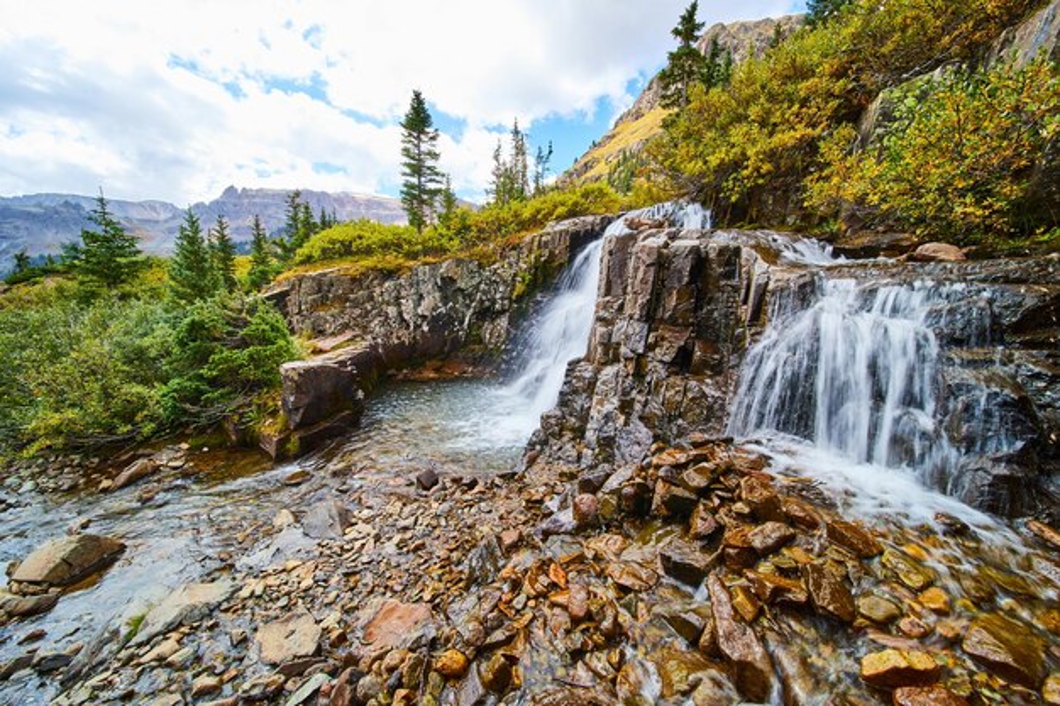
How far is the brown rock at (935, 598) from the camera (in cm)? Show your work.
Endpoints: (916, 599), (950, 599)
Actual span ~ 33.9 cm
Span in pixels = 950 - 916 = 34 px
Focal length ~ 370 px
Depth = focal length * actual span / span in pixels = 370 * 33.9 / 34 = 368.9 cm
